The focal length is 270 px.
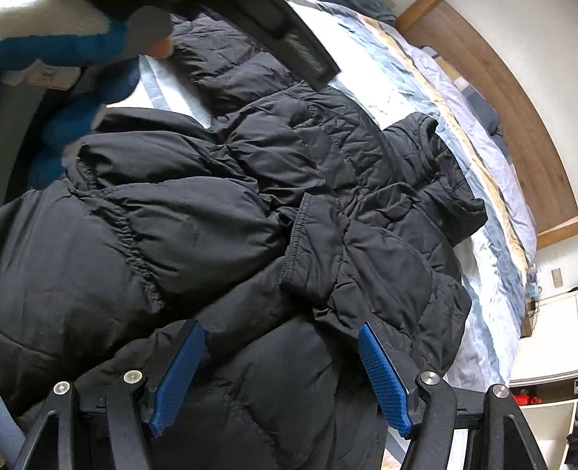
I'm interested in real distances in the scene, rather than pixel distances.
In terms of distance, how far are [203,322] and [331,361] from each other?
13.3 centimetres

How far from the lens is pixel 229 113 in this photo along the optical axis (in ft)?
1.08

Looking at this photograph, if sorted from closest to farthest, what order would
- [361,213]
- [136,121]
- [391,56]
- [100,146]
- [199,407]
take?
1. [199,407]
2. [100,146]
3. [136,121]
4. [361,213]
5. [391,56]

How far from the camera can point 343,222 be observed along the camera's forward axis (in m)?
0.29

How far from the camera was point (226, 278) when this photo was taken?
0.689 ft

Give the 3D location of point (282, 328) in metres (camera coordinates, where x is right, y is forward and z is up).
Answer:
(-0.006, 0.230, -0.085)

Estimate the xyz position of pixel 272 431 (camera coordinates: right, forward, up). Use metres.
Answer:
(-0.013, 0.180, -0.166)

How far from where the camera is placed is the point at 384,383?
7.9 centimetres

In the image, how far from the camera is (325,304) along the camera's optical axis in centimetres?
24.1

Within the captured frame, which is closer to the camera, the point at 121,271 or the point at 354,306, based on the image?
the point at 121,271

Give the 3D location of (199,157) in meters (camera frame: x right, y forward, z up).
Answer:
(-0.089, 0.249, 0.079)

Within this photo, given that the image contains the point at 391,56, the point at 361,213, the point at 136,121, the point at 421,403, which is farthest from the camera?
the point at 391,56

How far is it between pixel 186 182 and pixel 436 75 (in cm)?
149.6

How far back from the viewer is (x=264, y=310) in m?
0.22

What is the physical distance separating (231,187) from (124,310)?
14.8cm

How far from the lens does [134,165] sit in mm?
210

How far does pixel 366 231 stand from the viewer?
0.29 m

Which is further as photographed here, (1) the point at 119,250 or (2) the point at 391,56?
(2) the point at 391,56

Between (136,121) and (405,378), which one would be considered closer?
(405,378)

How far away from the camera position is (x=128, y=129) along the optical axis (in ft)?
0.75

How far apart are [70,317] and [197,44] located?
15.23 inches

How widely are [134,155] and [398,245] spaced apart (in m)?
0.30

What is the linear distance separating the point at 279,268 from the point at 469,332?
523 millimetres
